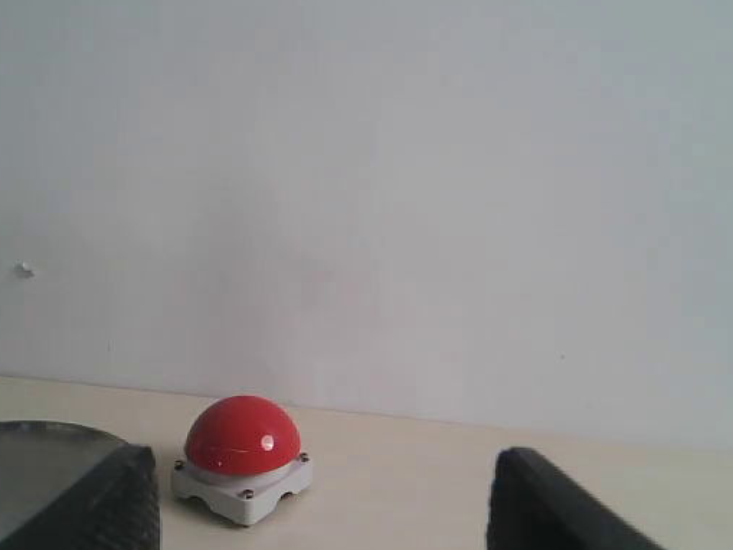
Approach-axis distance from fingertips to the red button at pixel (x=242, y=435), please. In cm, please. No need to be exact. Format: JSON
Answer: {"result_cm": 36}
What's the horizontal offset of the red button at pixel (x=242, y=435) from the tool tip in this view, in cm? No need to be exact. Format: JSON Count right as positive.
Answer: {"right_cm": -6}
